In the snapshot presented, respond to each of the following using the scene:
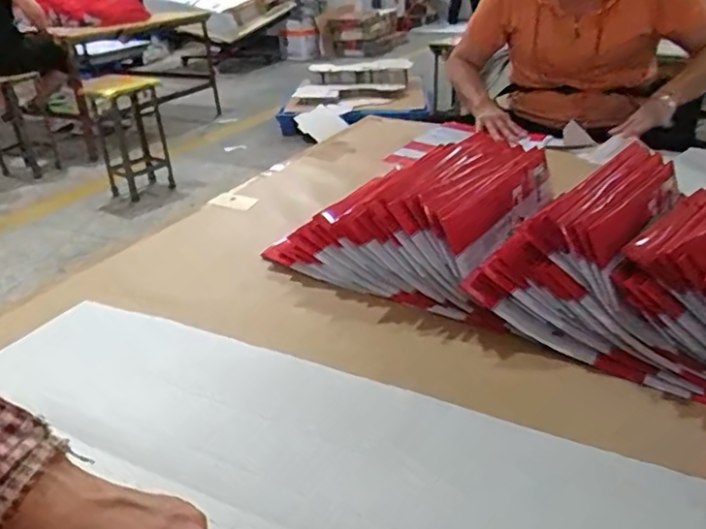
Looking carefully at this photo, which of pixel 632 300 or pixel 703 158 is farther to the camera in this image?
pixel 703 158

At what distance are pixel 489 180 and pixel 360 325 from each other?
0.277 metres

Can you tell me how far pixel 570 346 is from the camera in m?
0.616

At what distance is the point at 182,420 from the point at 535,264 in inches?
16.27

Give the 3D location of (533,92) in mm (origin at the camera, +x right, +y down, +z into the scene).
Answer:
(439, -418, 1454)

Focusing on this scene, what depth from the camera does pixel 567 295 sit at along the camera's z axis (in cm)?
61.9

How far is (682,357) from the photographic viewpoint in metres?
0.569

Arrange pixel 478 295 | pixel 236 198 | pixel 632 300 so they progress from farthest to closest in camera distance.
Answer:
pixel 236 198, pixel 478 295, pixel 632 300

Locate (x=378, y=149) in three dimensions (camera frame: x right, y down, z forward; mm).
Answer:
(54, -242, 1266)

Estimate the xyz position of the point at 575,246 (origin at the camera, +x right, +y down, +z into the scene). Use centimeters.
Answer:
(23.1, -1.9, 62.0)

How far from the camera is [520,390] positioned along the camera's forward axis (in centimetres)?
60.6

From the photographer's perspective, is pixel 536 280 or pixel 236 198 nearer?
pixel 536 280

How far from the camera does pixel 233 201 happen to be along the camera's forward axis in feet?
3.408

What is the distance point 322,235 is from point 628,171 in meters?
0.412

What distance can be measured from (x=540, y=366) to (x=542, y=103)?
1.039 m

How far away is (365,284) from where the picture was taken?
0.745 meters

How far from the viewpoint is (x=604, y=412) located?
56.2cm

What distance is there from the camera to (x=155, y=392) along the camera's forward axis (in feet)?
2.170

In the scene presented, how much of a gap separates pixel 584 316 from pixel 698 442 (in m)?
0.154

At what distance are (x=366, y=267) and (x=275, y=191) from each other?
19.02 inches

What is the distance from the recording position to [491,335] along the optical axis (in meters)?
0.660

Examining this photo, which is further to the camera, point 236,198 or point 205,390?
point 236,198

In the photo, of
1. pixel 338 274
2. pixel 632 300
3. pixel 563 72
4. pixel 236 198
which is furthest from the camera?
pixel 563 72
